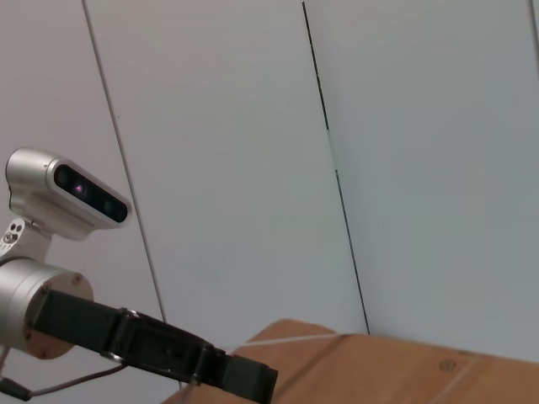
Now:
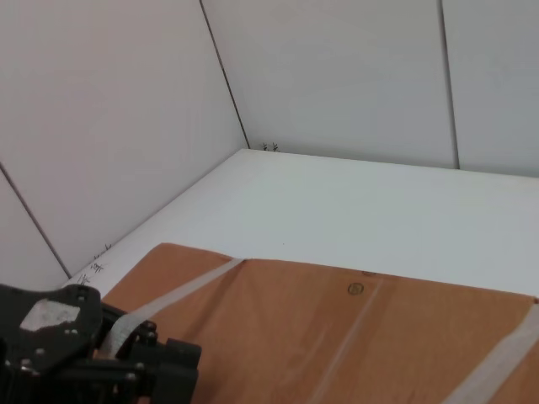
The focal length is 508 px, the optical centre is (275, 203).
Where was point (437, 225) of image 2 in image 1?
out of view
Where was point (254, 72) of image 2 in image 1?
[384, 269]
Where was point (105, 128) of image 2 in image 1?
[249, 299]
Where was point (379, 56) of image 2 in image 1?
[507, 273]
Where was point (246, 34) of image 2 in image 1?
[381, 236]
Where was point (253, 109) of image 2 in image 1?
[378, 301]
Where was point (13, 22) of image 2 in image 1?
[202, 209]
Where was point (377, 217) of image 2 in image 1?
out of view
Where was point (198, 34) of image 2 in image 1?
[338, 230]
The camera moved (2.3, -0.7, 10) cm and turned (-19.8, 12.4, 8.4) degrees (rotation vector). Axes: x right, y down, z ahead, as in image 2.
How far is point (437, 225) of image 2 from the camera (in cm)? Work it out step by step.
Match in image 1: out of view, so can't triangulate
Depth ≈ 62.6 cm
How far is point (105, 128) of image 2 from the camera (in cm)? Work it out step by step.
Match in image 1: (249, 299)
Lens distortion: small
Without the rotation = (249, 299) rotated by (19.8, -12.4, -8.4) degrees = (137, 133)
Parallax in x = 137 - 105 = 32 px
Pixels from centre = 137 - 275 = -138 px
Depth = (focal length * move right - pixels from centre * move ahead) / parallax = (508 * 2.3 - (-138) * 10) / 32 = (1168.4 - (-1380)) / 32 = 2548.4 / 32 = 79.6 cm
